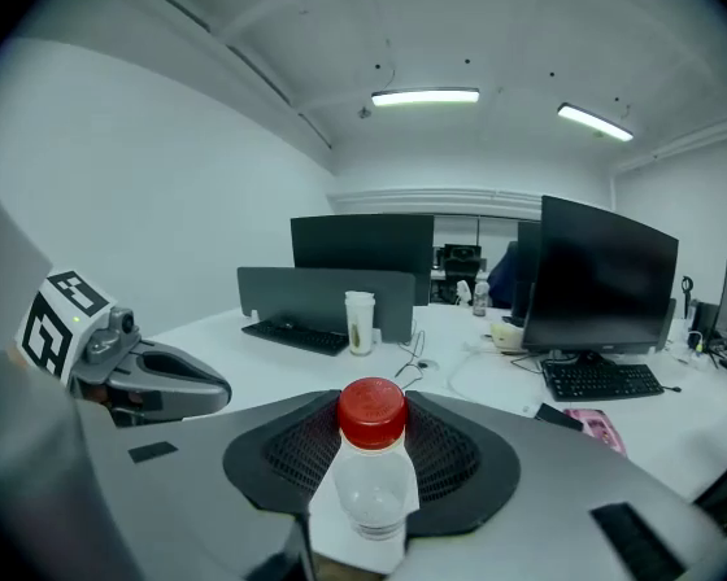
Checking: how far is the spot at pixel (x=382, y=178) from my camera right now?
Estimated at 307.4 cm.
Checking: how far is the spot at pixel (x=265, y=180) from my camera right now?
Estimated at 196.2 cm.
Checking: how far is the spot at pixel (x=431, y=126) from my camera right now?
Estimated at 257.7 cm.
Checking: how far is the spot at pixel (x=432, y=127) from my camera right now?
Estimated at 257.7 cm.
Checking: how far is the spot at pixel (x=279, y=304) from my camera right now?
Estimated at 79.4 cm.
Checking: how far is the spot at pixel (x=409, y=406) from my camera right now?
Estimated at 9.3 cm.
